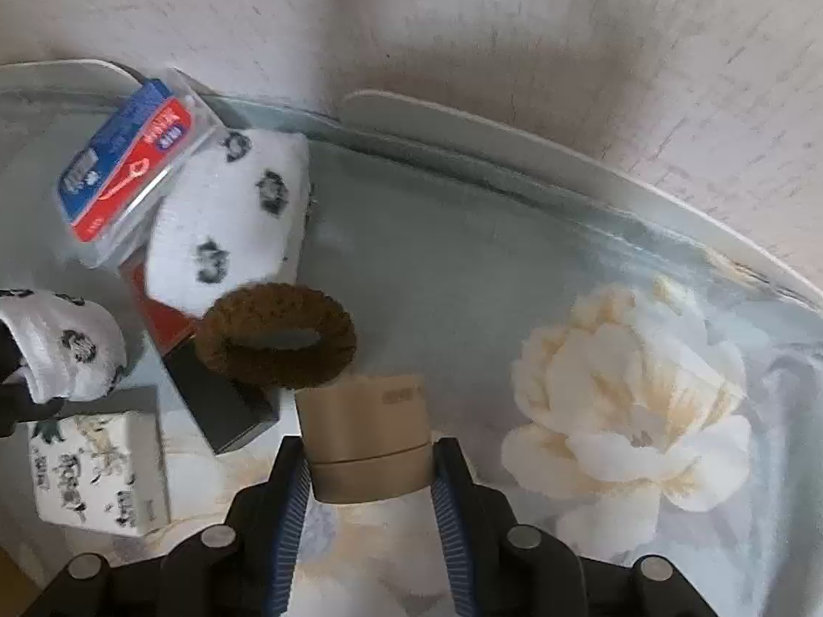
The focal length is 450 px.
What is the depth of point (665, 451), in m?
0.127
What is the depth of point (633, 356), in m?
0.134
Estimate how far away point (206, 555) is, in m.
0.068
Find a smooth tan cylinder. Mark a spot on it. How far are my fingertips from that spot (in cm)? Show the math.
Where the fingertips would meet: at (370, 453), depth ≈ 12.9 cm
Smooth tan cylinder: at (364, 427), depth ≈ 10.4 cm
Forward = object depth - fingertip depth = 10.4 - 12.9 = -2.5 cm
Right of the fingertips ≈ -0.2 cm
Down from the fingertips ≈ -1.4 cm
Straight-line distance = √(forward² + right² + down²) = √((-2.5)² + (-0.2)² + (-1.4)²) = 2.9 cm
